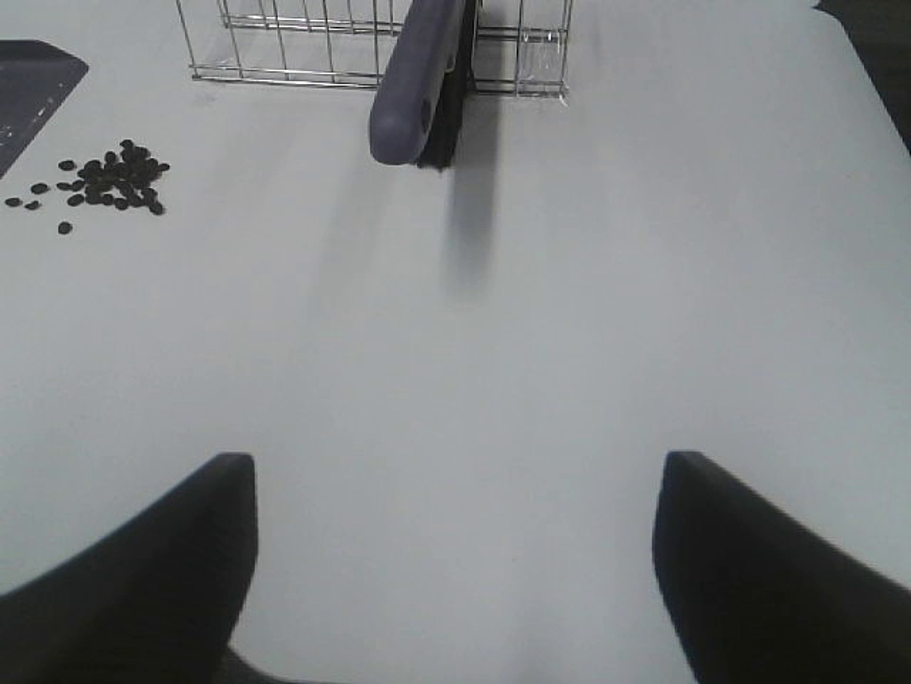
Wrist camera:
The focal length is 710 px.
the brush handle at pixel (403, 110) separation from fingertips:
10.0 inches
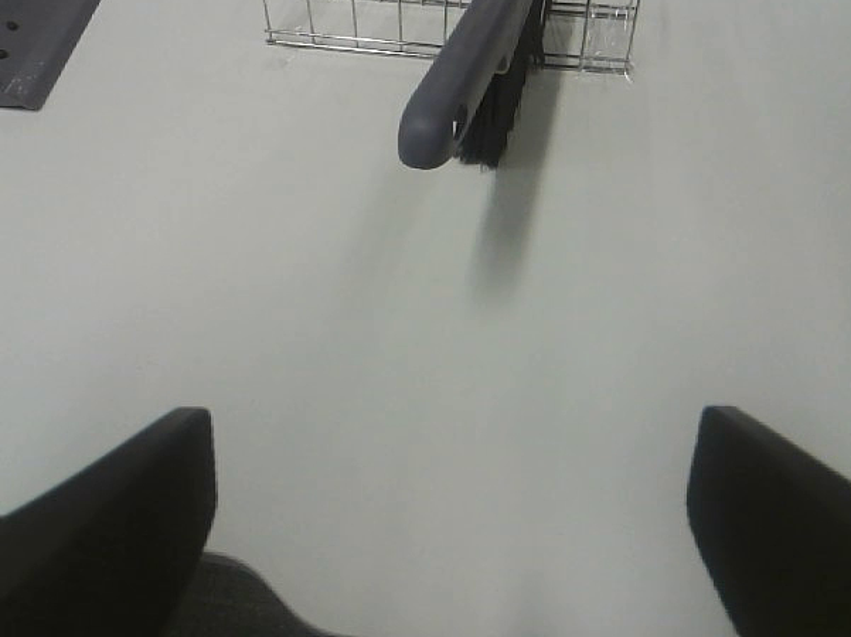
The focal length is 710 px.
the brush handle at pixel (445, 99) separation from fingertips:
9.5 inches
